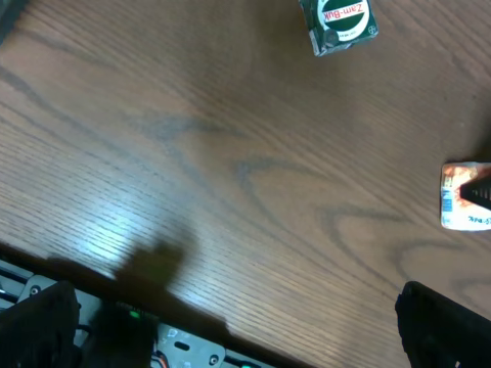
left or right of the jaws: the teal packet
Right.
Ignoring left-right and up-down, how far ahead of the fingers along the gripper's pointing direction is the teal packet? Measure in cm.
About 28.8 centimetres.
